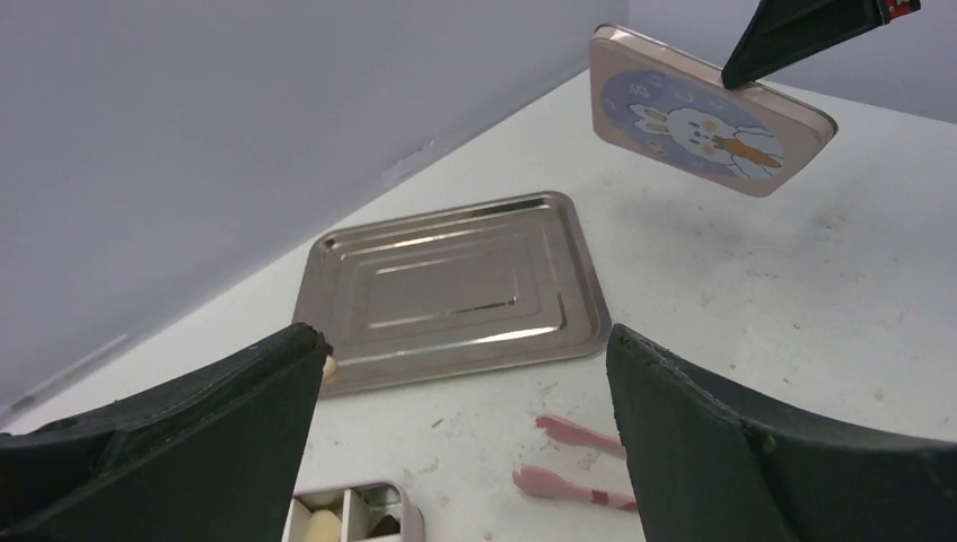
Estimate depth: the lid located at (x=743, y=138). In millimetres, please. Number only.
354

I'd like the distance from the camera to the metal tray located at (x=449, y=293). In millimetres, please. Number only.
562

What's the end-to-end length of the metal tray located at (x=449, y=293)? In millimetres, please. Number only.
349

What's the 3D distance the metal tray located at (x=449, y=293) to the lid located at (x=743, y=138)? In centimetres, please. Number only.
32.9

